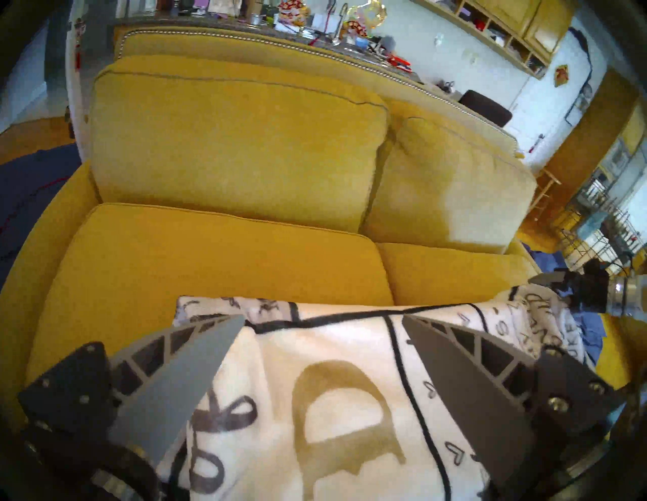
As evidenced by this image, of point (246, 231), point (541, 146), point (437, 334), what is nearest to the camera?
point (437, 334)

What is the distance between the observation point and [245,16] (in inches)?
42.76

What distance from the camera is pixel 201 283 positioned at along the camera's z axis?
1.145ft

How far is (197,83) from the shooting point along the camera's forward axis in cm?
41.1

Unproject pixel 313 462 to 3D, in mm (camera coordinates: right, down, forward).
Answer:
(-9, 195, 201)

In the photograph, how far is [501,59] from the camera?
5.802 ft

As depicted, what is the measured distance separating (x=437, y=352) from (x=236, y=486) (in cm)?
21.0

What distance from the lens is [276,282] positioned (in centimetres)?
39.6

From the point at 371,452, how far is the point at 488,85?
113.86 inches

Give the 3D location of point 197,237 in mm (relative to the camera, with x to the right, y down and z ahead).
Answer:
(-215, -23, 404)

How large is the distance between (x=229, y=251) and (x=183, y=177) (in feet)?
0.628

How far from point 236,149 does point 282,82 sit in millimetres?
164

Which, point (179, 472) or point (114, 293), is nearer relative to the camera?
point (179, 472)

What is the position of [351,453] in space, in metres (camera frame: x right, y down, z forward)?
(0.028, 0.200, 0.218)

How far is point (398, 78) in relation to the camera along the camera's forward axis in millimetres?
674

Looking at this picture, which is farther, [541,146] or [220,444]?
[541,146]

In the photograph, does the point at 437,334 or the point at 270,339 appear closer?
the point at 437,334

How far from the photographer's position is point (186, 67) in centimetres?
41.3

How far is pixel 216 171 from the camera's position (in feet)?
1.521

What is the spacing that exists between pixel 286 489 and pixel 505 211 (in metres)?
0.882

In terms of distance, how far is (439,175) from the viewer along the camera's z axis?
61.2 cm

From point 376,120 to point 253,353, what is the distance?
0.526 metres

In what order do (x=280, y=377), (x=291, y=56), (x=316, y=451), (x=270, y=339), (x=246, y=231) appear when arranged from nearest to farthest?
(x=316, y=451)
(x=280, y=377)
(x=270, y=339)
(x=246, y=231)
(x=291, y=56)
